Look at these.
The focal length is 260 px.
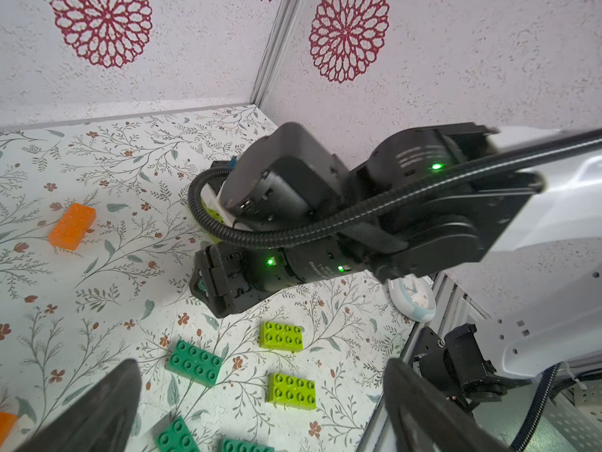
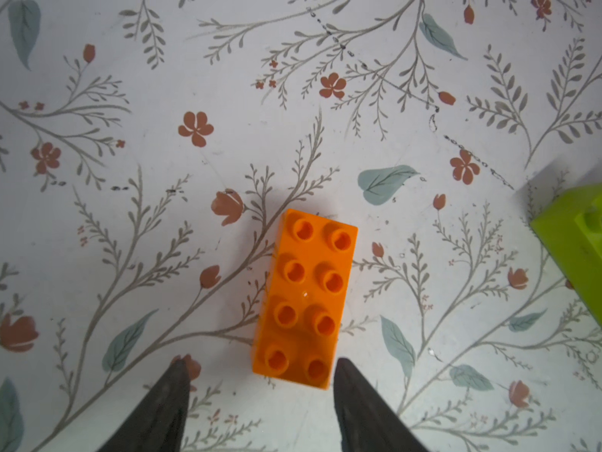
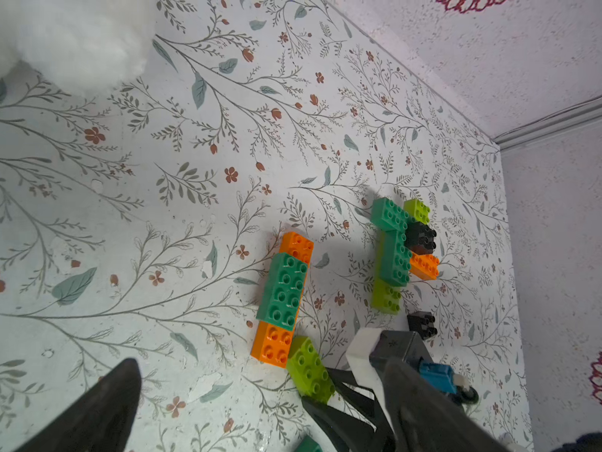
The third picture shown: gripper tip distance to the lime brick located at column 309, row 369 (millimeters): 191
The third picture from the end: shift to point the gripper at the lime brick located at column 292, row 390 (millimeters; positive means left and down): -35, 253
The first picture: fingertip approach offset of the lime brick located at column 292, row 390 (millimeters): 152
